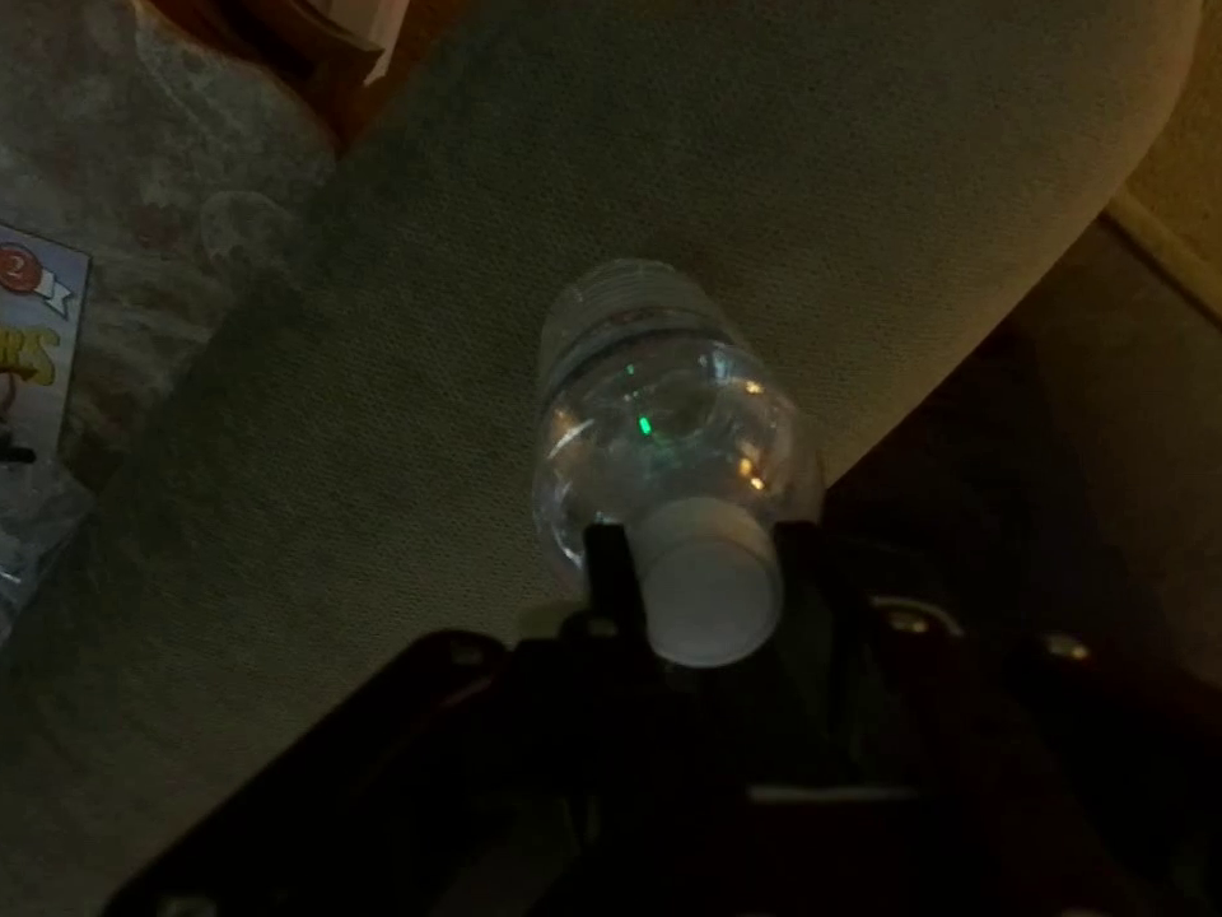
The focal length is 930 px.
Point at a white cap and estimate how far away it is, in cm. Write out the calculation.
Position in the image: (704, 549)
Edge pixels: (692, 498), (725, 663)
Apparent size = √((725 − 692)² + (663 − 498)²) = 168 px
Physical size ≈ 3.0 cm
Distance = focal length × physical size ÷ apparent size = 930 × 3.0 ÷ 168 = 16.6 cm
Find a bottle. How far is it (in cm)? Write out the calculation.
Position in the image: (676, 450)
Edge pixels: (537, 457), (820, 470)
Apparent size = √((820 − 537)² + (470 − 457)²) = 283 px
Physical size ≈ 6.4 cm
Distance = focal length × physical size ÷ apparent size = 930 × 6.4 ÷ 283 = 21.0 cm
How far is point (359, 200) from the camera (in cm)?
38.0
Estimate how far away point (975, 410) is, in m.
0.533
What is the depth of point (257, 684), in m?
0.424
